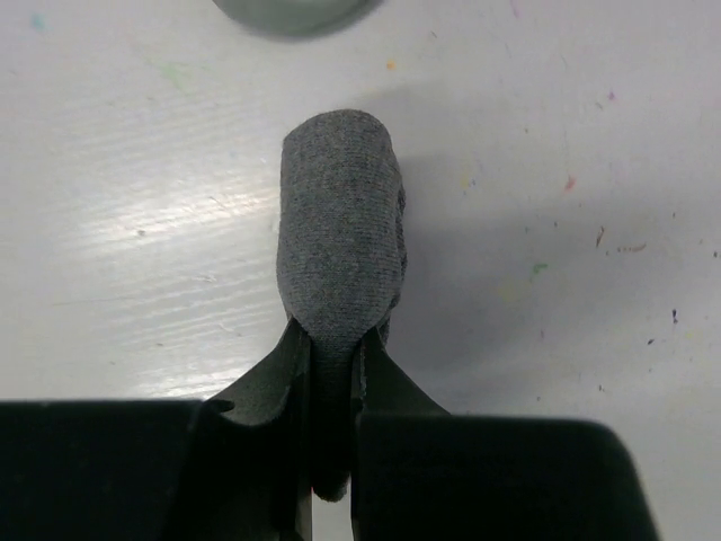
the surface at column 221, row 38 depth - 18.0cm
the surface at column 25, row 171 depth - 18.1cm
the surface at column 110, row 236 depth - 18.5cm
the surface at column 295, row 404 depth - 7.8cm
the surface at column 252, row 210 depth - 18.7cm
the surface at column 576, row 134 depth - 19.1cm
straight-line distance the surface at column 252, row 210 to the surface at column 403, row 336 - 8.5cm
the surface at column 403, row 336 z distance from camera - 19.5cm
